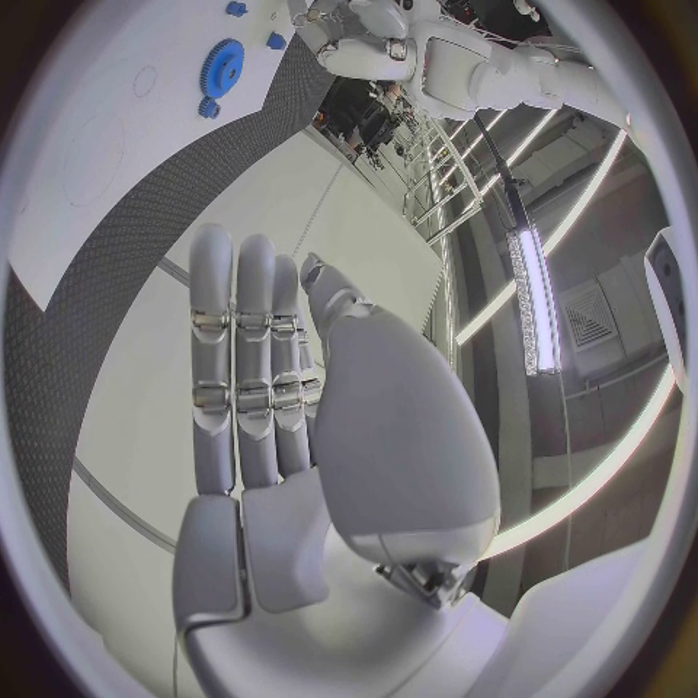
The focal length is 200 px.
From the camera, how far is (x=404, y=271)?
1283 millimetres

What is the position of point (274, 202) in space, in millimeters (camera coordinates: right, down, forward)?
(-400, -687, 996)

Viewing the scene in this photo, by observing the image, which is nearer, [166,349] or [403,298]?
[166,349]

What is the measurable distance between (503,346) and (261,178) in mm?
2663

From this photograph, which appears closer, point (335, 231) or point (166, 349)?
point (166, 349)

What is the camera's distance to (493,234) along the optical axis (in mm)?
2284

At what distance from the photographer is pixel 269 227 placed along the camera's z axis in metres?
1.007

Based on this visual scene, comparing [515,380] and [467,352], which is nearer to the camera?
[515,380]

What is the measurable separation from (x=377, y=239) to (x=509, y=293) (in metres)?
1.207

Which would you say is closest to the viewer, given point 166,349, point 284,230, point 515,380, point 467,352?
point 166,349

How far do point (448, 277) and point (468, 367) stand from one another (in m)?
0.939

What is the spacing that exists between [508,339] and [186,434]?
2948mm

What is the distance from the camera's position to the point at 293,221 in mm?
1050

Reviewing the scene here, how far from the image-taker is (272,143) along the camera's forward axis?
1.251ft

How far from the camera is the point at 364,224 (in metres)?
1.177

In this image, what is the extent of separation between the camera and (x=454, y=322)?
2.078m

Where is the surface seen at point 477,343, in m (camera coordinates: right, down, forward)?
(1.761, -0.049, 2.200)

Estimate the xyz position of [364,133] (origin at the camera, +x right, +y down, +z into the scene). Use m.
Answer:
(0.199, -1.562, 1.361)

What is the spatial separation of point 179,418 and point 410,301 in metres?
1.520

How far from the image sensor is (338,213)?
1.124 metres

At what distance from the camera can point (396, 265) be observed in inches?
49.66

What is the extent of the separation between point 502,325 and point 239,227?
275.3cm

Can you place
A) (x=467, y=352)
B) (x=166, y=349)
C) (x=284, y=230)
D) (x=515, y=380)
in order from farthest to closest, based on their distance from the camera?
(x=467, y=352), (x=515, y=380), (x=284, y=230), (x=166, y=349)
